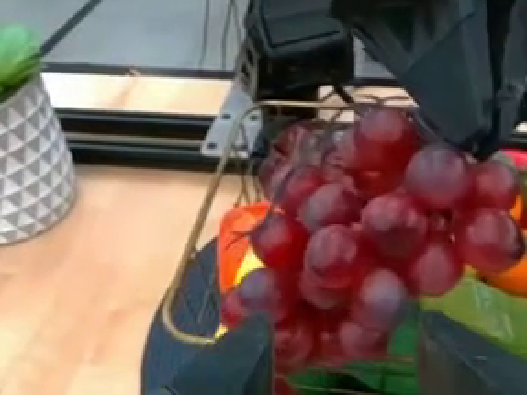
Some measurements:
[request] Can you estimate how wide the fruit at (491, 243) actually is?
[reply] about 1.8 centimetres
